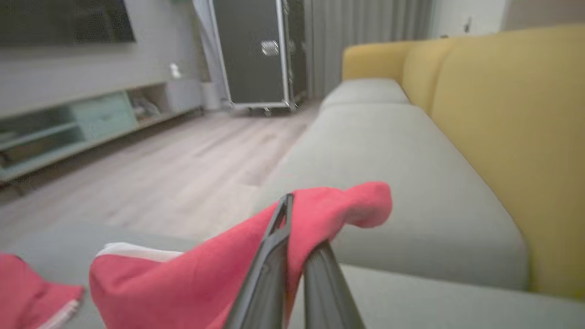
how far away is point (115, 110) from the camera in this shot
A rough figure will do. 183 centimeters, roughly.
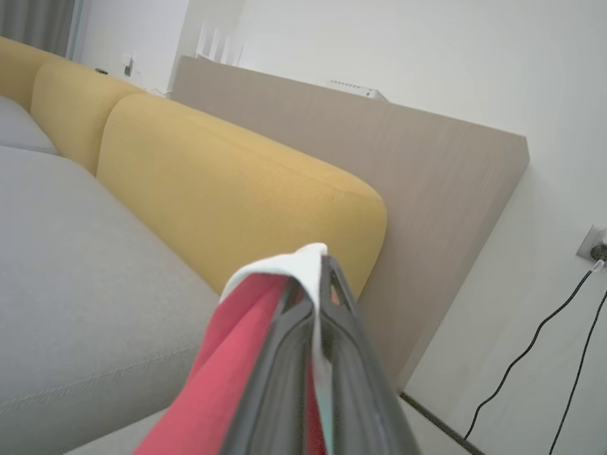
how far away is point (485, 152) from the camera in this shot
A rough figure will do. 67 centimeters, roughly.
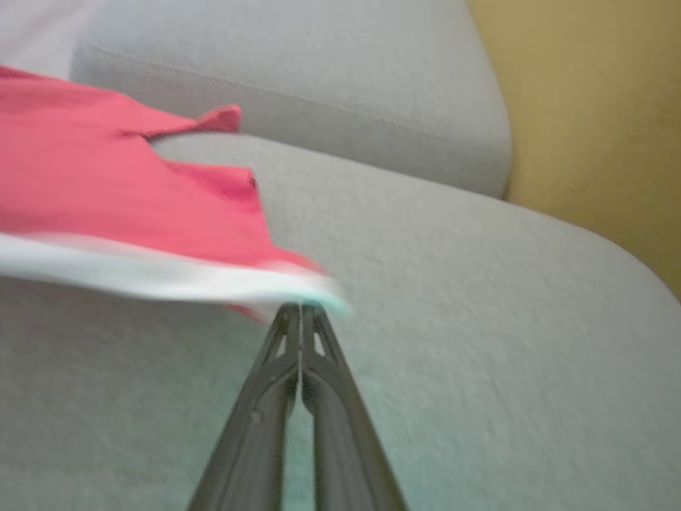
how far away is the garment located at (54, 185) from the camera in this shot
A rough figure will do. 16 centimeters, roughly.
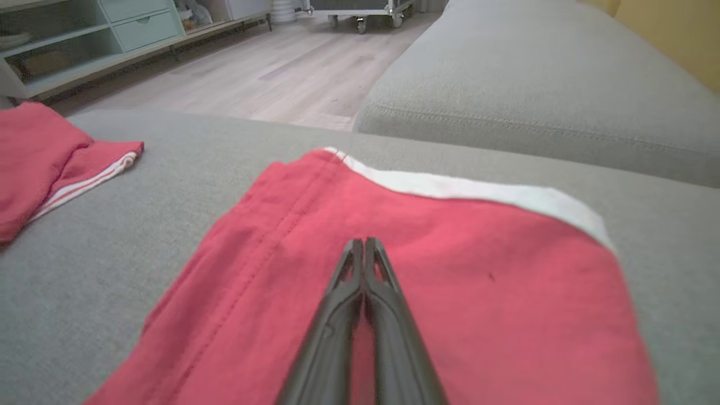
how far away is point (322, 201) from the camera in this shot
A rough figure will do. 12 centimeters, roughly.
